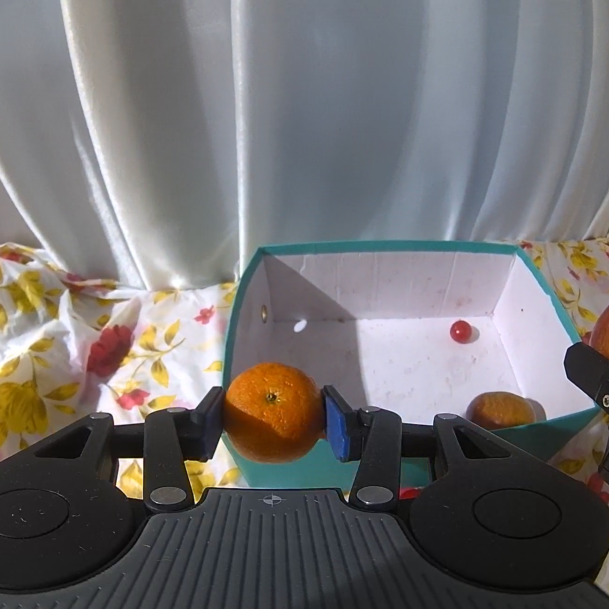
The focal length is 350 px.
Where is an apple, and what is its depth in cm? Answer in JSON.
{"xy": [492, 409], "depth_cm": 22.7}
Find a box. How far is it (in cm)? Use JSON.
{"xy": [377, 307], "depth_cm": 38.7}
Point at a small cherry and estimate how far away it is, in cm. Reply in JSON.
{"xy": [461, 330], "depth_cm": 34.8}
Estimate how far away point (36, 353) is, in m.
0.332
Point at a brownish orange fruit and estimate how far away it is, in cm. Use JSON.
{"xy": [273, 413], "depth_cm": 12.1}
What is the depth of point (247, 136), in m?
0.325
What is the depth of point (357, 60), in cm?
28.9
